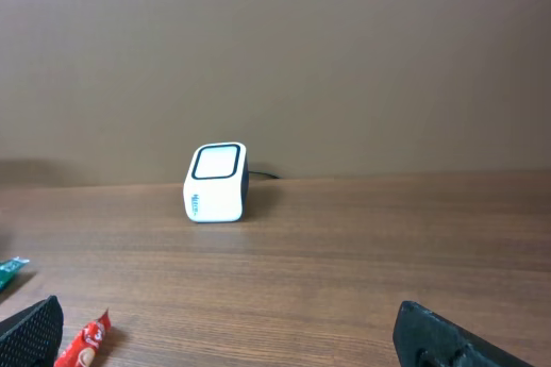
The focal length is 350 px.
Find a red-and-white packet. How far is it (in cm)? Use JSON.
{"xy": [72, 363], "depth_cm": 29.9}
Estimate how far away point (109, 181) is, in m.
0.748
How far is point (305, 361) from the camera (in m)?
0.292
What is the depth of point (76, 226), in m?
0.593
